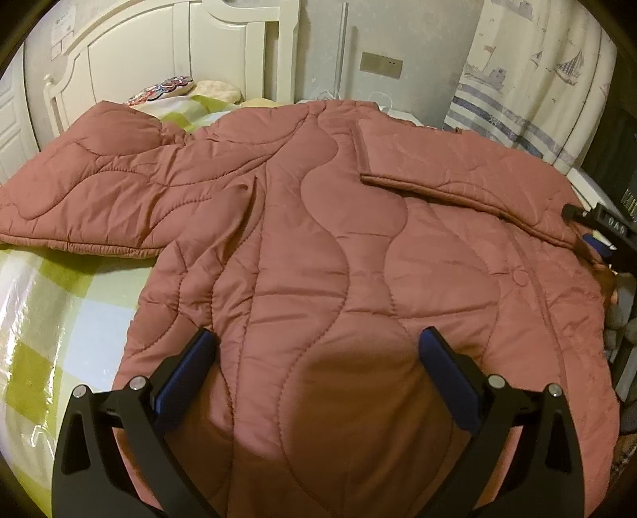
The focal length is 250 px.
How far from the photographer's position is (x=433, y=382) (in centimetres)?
8.8

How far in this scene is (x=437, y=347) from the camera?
0.090 meters

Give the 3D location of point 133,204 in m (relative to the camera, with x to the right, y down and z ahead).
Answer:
(-0.125, -0.040, 0.130)

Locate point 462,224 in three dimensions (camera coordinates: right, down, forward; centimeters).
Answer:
(11.3, -3.0, 16.5)

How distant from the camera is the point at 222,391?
89 mm

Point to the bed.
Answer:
[52, 319]

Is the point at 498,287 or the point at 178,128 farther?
the point at 178,128

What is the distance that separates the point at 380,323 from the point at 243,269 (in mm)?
73

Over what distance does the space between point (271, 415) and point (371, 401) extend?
41 millimetres

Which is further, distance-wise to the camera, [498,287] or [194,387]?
[498,287]

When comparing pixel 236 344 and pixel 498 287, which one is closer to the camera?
pixel 236 344

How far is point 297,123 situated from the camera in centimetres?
23.4

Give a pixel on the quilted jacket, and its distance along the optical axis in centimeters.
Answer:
[319, 223], 14.9 centimeters

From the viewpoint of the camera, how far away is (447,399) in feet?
0.246

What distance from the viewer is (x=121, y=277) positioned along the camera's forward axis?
133mm

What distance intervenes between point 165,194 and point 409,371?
18.0cm

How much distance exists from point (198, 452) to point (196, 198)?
14.4 centimetres

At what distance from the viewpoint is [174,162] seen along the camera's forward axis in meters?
0.157

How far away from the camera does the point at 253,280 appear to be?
0.120m
